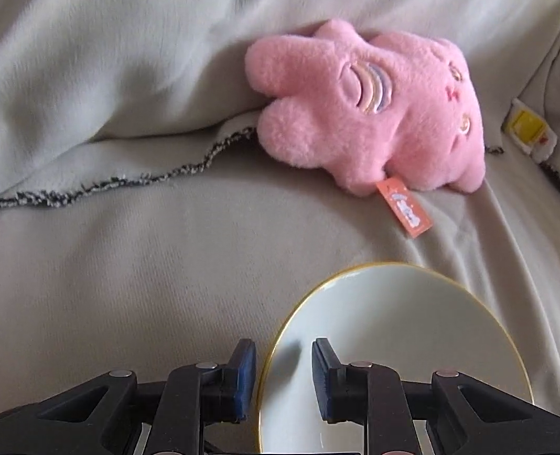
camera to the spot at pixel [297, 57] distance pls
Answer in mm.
It's roughly 255 millimeters from the lens.
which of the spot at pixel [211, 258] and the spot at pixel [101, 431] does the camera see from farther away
The spot at pixel [211, 258] is the farther one.
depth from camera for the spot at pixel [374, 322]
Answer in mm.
Around 182 millimeters.
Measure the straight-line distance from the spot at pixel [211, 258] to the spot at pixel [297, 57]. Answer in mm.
Around 148 millimeters, point to point.
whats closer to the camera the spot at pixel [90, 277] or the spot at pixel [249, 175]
The spot at pixel [90, 277], it seems.
